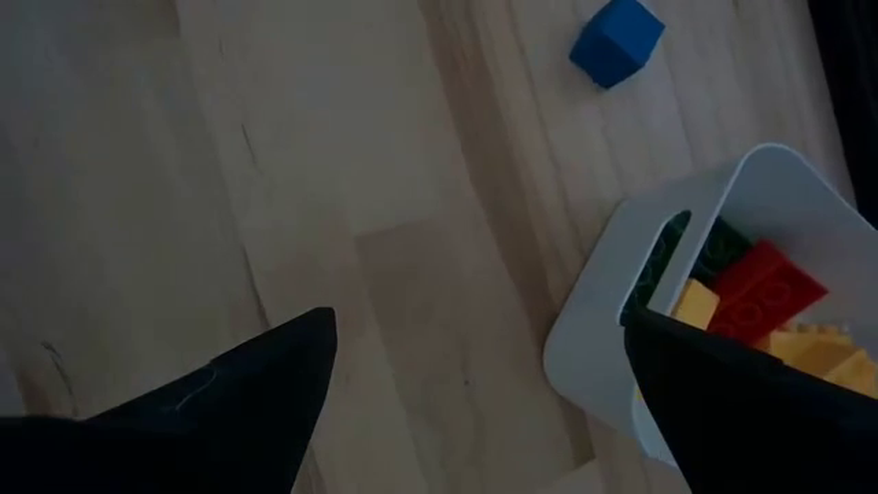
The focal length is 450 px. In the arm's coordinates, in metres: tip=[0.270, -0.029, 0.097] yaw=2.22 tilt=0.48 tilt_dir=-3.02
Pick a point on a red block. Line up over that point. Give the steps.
Red block: pixel (766, 290)
Spot straight below the gripper: (409, 298)
Error right in the image: about 0.172 m
Error up in the image: about 0.004 m
Image right, in the arm's axes = (cos(yaw), sin(yaw)) = (cos(2.22), sin(2.22)) = (-0.605, 0.797)
Image up, in the arm's axes = (-sin(yaw), cos(yaw)) = (-0.797, -0.605)
Move = error right * image right + error up * image up = 0.172 * (-0.605, 0.797) + 0.004 * (-0.797, -0.605) = (-0.107, 0.135) m
New position = tip + move = (0.270, -0.029) + (-0.107, 0.135) = (0.163, 0.106) m
Distance to move = sqrt((-0.107)^2 + 0.135^2) = 0.172 m
Lined up to begin with (within 0.02 m)? 0.172 >= 0.02, so no
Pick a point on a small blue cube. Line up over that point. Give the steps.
Small blue cube: pixel (620, 34)
Spot straight below the gripper: (409, 298)
Error right in the image: about 0.101 m
Error up in the image: about 0.130 m
Image right, in the arm's axes = (cos(yaw), sin(yaw)) = (cos(2.22), sin(2.22)) = (-0.605, 0.797)
Image up, in the arm's axes = (-sin(yaw), cos(yaw)) = (-0.797, -0.605)
Move = error right * image right + error up * image up = 0.101 * (-0.605, 0.797) + 0.130 * (-0.797, -0.605) = (-0.165, 0.002) m
New position = tip + move = (0.270, -0.029) + (-0.165, 0.002) = (0.105, -0.027) m
Distance to move = sqrt((-0.165)^2 + 0.002^2) = 0.165 m
Lined up to begin with (within 0.02 m)? 0.165 >= 0.02, so no
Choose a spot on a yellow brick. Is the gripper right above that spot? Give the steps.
Yellow brick: pixel (700, 301)
Spot straight below the gripper: (409, 298)
Error right in the image: about 0.140 m
Error up in the image: about -0.002 m
Image right, in the arm's axes = (cos(yaw), sin(yaw)) = (cos(2.22), sin(2.22)) = (-0.605, 0.797)
Image up, in the arm's axes = (-sin(yaw), cos(yaw)) = (-0.797, -0.605)
Move = error right * image right + error up * image up = 0.140 * (-0.605, 0.797) + (-0.002) * (-0.797, -0.605) = (-0.083, 0.113) m
New position = tip + move = (0.270, -0.029) + (-0.083, 0.113) = (0.187, 0.084) m
Distance to move = sqrt((-0.083)^2 + 0.113^2) = 0.140 m
Lined up (within 0.02 m)? 0.140 >= 0.02, so no
